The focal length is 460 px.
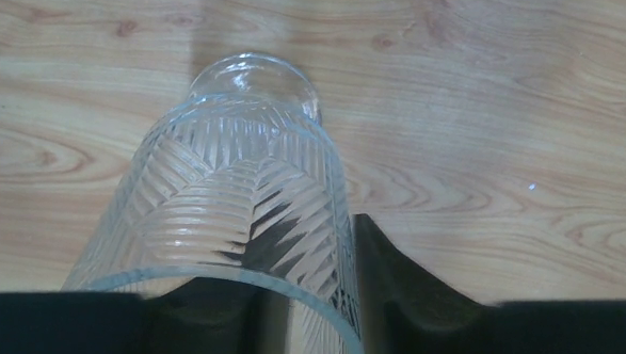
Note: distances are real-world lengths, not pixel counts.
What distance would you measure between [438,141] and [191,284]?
140mm

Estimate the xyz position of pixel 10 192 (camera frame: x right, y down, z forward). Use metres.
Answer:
(-0.144, 0.007, 0.221)

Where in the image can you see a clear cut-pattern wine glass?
[233, 203]

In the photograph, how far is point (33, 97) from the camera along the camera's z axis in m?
0.189

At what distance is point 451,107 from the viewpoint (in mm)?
186

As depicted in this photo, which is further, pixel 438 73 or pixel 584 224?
pixel 584 224

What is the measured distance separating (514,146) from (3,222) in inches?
9.77

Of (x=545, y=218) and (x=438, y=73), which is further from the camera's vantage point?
(x=545, y=218)

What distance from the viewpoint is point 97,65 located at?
0.589ft

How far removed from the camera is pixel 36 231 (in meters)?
0.237

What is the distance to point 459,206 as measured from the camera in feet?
0.720

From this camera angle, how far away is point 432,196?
21.6cm

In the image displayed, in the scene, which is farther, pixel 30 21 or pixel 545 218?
pixel 545 218

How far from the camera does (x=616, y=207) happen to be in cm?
21.8

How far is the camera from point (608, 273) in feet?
0.809

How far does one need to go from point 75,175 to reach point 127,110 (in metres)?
0.047

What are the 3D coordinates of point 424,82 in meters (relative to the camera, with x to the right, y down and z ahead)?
(0.044, -0.037, 0.180)

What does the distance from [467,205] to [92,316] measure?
20.6 centimetres
